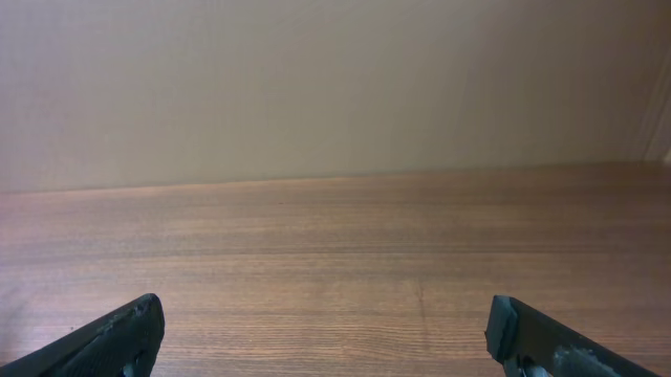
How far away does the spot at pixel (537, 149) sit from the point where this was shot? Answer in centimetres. ~60.1 centimetres.
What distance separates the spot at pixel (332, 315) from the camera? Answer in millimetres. ~333 millimetres.
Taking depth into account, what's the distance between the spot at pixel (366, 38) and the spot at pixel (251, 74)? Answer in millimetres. ~197 millimetres.
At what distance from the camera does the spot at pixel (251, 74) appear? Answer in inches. ~22.2 inches.
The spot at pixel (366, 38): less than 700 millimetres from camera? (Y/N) Y.
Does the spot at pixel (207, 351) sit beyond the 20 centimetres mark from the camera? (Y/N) Y.
